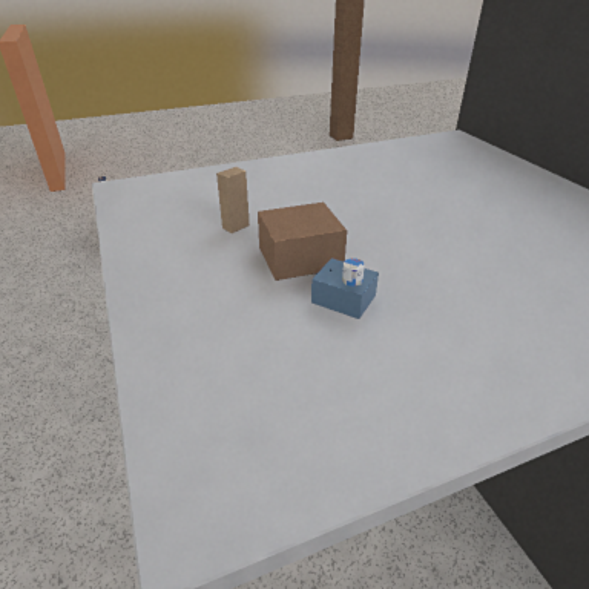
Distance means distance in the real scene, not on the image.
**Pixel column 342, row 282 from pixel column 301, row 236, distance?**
8.4 centimetres

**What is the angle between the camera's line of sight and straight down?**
53 degrees

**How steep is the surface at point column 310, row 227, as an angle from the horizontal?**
1 degree

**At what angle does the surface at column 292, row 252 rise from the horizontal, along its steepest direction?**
90 degrees

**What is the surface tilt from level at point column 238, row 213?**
90 degrees

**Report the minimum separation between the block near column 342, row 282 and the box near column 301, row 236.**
2.1 centimetres

